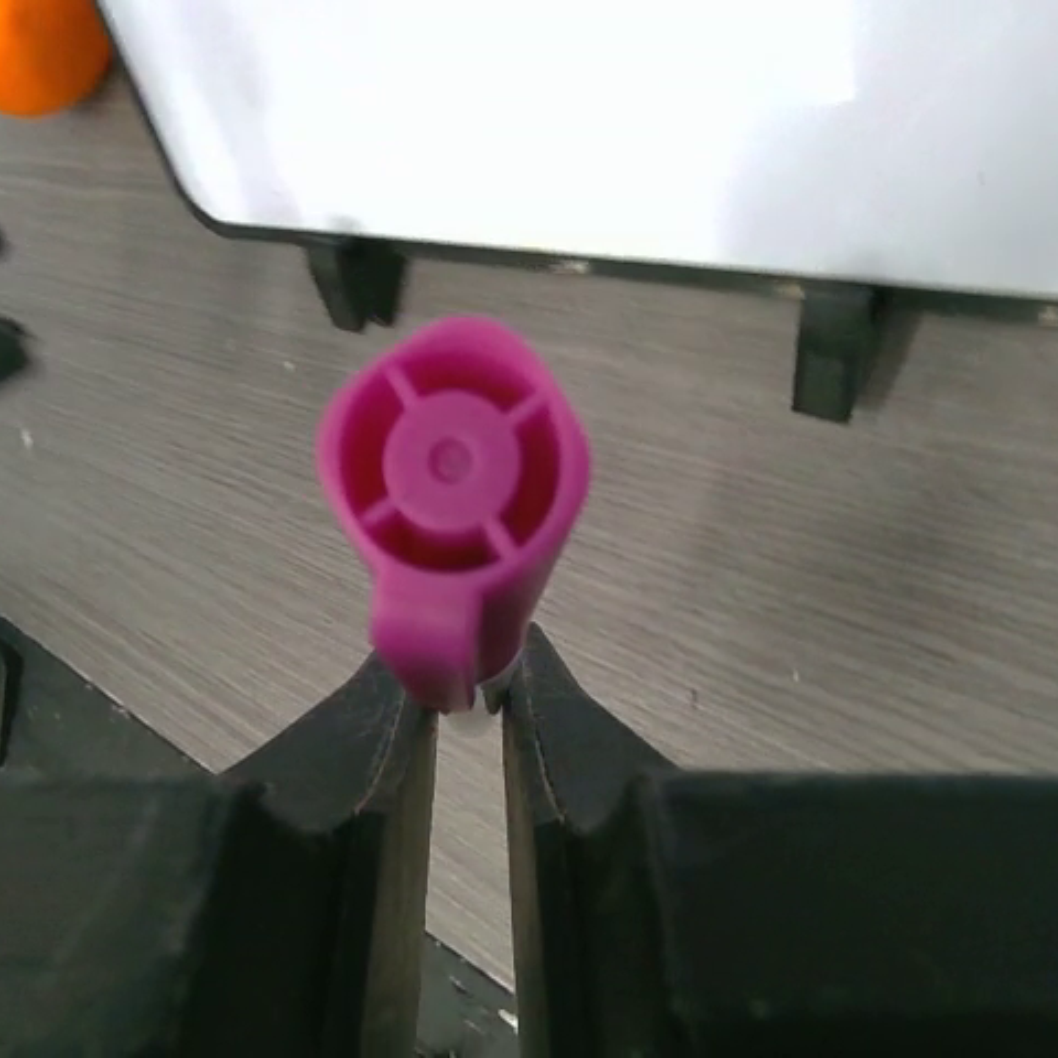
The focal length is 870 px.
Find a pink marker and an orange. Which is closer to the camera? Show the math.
Pink marker: at (450, 446), depth ~ 6.7 cm
Orange: at (20, 56), depth ~ 33.3 cm
Comparison: 6.7 < 33.3
Answer: pink marker
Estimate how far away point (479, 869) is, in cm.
28.0
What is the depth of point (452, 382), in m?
0.070
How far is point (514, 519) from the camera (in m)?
0.069
